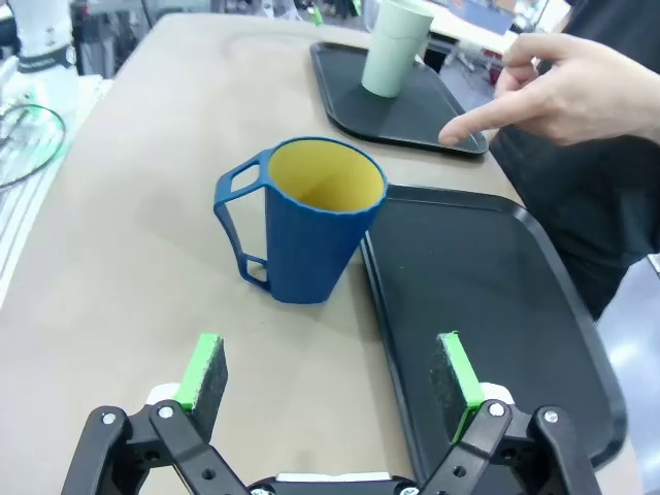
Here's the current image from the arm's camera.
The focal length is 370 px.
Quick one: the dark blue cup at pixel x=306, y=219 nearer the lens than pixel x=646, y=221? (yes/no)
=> Yes
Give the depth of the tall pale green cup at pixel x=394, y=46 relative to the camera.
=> 507 mm
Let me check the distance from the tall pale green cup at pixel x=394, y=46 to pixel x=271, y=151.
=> 398 mm
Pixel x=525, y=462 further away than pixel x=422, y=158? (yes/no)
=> No
